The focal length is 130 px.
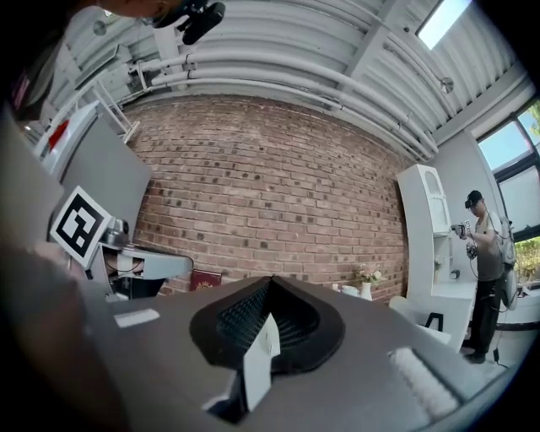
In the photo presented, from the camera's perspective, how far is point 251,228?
0.715 m

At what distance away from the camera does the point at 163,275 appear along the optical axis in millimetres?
119

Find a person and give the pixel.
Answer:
(485,261)

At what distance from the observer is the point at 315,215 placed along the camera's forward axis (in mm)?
795

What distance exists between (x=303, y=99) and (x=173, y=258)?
68.98 inches

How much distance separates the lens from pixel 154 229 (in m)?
0.617

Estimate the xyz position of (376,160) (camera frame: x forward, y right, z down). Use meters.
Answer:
(1.074, 1.118, -0.564)

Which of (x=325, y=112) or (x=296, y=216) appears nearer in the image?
(x=296, y=216)

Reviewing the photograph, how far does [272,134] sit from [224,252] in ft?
3.035

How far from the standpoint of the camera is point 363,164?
1.011 metres

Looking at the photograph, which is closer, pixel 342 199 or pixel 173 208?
pixel 173 208

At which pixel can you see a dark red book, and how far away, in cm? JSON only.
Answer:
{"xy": [205, 279], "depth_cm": 56.1}

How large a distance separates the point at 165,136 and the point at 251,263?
3.986ft

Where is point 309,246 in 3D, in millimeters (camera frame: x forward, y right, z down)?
(738, 225, 201)

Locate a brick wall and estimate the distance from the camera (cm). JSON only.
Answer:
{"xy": [278, 185], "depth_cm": 80.8}

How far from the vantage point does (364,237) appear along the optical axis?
2.668 ft

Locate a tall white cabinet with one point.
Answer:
(419, 228)

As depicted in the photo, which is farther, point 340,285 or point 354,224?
point 354,224

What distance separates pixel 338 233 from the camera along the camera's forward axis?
31.10 inches

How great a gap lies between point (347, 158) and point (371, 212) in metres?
0.514

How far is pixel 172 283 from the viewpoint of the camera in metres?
0.562
